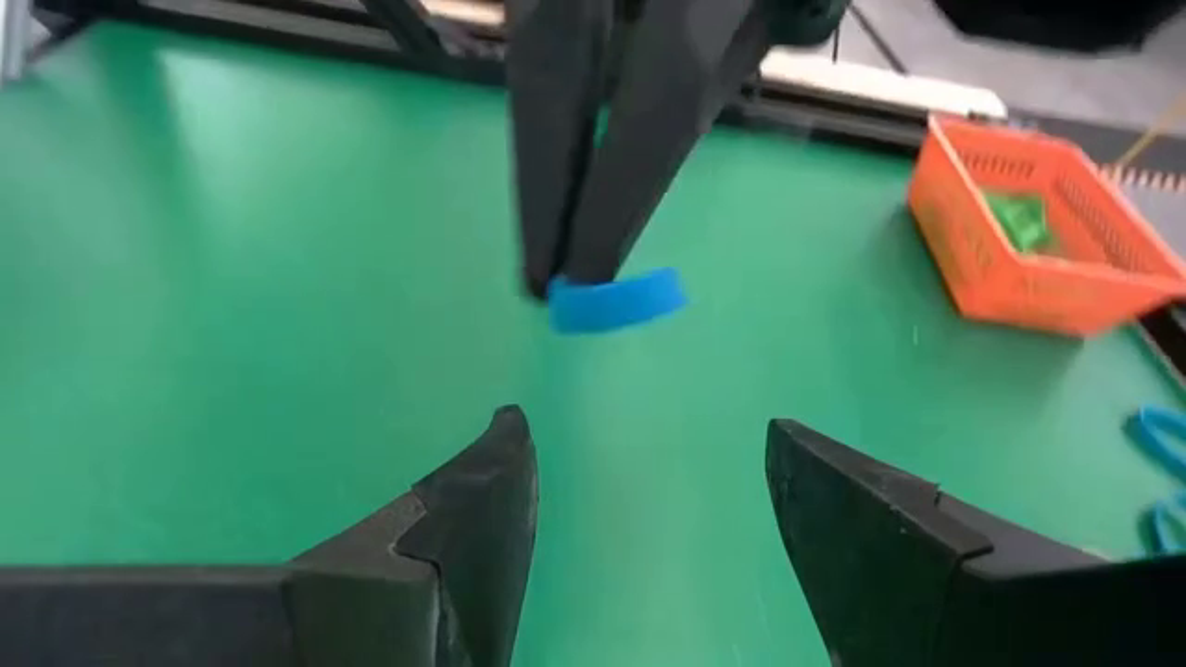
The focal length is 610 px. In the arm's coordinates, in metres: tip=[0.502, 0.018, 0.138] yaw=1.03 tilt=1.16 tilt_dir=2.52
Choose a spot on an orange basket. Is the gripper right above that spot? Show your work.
Orange basket: pixel (1081, 289)
Where the gripper would land: below the picture
Offset right in the picture ≈ 0.272 m
Offset up in the picture ≈ 0.189 m
Picture right, in the arm's axes = (cos(yaw), sin(yaw)) = (cos(1.03), sin(1.03)) = (0.515, 0.857)
Picture up, in the arm's axes = (-sin(yaw), cos(yaw)) = (-0.857, 0.515)
Move = offset right × picture right + offset up × picture up = 0.272 × (0.515, 0.857) + 0.189 × (-0.857, 0.515) = (-0.022, 0.330) m
Goal = tip + move = (0.502, 0.018) + (-0.022, 0.330) = (0.480, 0.348) m
Length of the move = √((-0.022)² + 0.330²) = 0.331 m
Lined up (within 0.02 m)? 0.331 ≥ 0.02, so no
